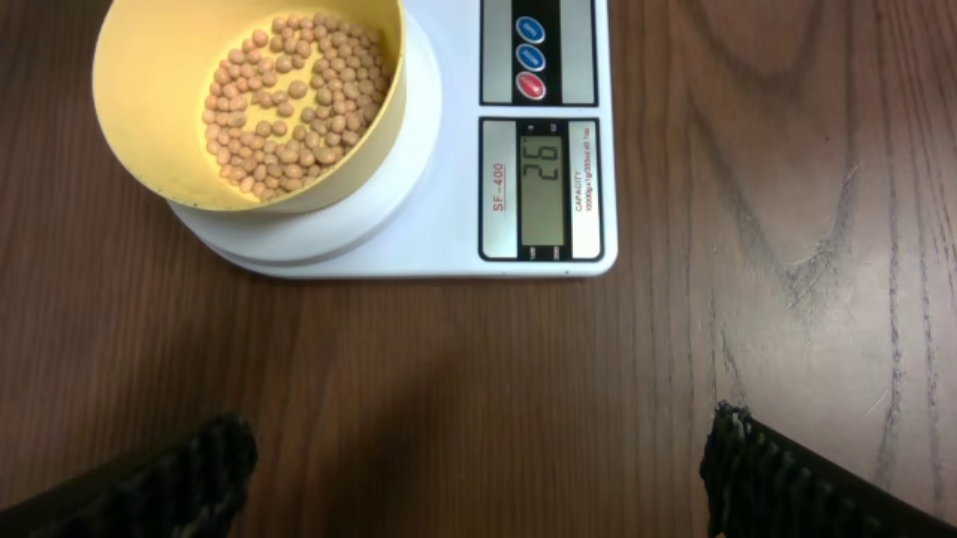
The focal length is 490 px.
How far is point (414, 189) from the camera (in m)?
0.21
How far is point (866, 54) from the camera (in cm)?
23.2
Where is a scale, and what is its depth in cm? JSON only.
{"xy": [483, 202], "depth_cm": 21.9}
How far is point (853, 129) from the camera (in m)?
0.23
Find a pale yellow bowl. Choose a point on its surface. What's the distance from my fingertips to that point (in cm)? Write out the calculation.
Where the fingertips would meet: at (477, 441), depth: about 9.5 cm
Pale yellow bowl: at (168, 38), depth: about 19.9 cm
Forward = object depth - fingertip depth = 19.9 - 9.5 = 10.4 cm
Right of the fingertips: about -12.9 cm
Down from the fingertips: about -13.0 cm
Total distance = sqrt(forward^2 + right^2 + down^2) = sqrt(10.4^2 + (-12.9)^2 + (-13.0)^2) = 21.1 cm
